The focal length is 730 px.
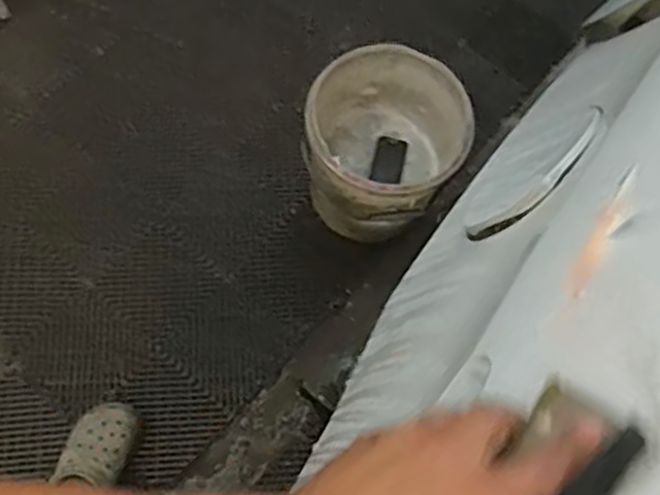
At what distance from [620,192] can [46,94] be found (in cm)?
138.4

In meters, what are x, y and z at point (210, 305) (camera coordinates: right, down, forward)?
(-0.245, 0.120, 1.494)

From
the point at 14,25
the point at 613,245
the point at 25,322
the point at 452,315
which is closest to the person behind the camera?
the point at 613,245

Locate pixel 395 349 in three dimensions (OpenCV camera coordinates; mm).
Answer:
(61, 94, 683)

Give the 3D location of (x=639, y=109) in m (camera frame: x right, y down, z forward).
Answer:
(0.235, -0.104, 0.565)

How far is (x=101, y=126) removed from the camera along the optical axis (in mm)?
1604

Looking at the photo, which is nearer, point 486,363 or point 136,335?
point 486,363

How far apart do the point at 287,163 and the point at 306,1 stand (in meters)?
0.46

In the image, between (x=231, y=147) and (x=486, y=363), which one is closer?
(x=486, y=363)

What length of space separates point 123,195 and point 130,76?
30.2 centimetres

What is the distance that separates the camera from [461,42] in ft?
5.92

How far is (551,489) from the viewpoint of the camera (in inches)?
13.59

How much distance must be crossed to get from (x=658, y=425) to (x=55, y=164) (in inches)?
55.72

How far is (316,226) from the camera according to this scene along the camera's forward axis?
61.11 inches

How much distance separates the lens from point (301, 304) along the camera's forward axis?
1.49m

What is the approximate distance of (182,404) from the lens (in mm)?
1408

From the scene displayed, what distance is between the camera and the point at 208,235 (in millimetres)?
1555

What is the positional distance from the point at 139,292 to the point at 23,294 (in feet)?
0.75

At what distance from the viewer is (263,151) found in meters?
1.66

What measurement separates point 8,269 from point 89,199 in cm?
21.7

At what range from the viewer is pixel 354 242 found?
1.53m

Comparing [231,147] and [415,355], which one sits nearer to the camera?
[415,355]

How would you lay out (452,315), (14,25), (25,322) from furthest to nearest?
(14,25), (25,322), (452,315)
